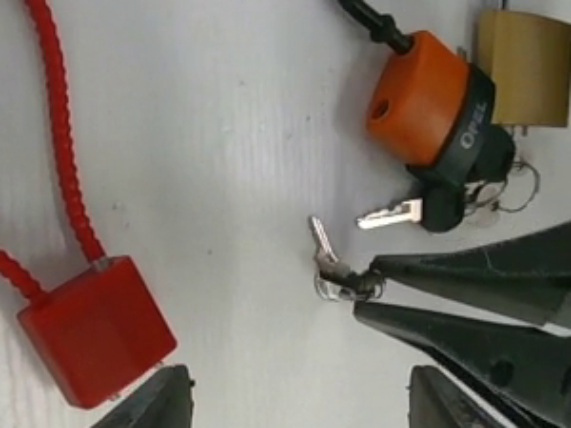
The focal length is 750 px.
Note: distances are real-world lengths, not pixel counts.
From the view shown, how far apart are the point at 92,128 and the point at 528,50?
0.185m

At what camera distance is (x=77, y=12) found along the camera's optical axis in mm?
207

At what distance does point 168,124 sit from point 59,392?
8.5 cm

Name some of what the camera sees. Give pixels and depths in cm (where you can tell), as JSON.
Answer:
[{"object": "keys", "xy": [335, 272], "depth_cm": 26.9}, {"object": "orange padlock", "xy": [425, 101], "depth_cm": 26.5}, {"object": "brass padlock", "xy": [526, 65], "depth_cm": 30.7}, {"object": "red cable lock", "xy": [98, 328]}]

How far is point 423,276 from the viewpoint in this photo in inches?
9.55

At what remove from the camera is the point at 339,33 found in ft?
0.865

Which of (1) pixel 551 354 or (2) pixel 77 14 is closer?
(1) pixel 551 354

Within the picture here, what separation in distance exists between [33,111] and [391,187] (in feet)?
0.454

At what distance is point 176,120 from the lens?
0.749 feet

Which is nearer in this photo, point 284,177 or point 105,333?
point 105,333

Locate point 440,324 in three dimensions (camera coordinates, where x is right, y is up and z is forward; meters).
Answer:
(0.047, -0.033, 0.222)

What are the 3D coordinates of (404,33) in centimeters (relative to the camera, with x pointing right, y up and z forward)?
(4.5, 6.7, 28.3)

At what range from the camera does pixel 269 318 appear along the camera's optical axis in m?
0.257

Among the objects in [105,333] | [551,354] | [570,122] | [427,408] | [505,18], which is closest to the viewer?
[427,408]

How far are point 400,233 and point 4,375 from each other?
0.513 ft

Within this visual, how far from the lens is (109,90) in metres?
0.214

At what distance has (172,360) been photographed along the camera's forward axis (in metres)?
0.234

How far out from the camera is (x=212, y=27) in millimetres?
233
